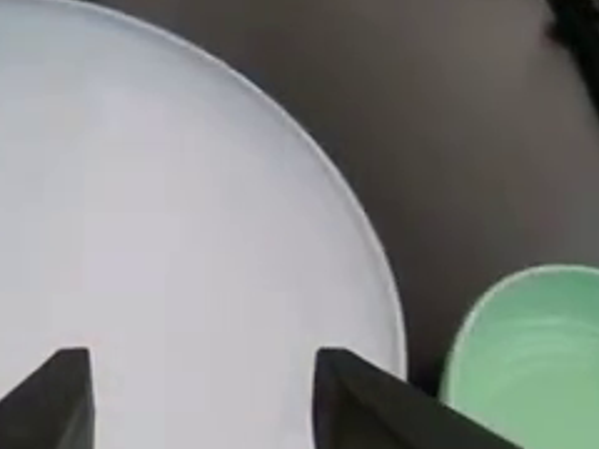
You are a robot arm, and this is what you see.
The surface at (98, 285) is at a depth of 30.5cm.
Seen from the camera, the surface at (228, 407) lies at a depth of 30.2cm.
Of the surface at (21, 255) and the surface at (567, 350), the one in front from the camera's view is the surface at (21, 255).
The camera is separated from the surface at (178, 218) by 34.7cm.
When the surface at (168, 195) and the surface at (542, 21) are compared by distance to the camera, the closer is the surface at (168, 195).
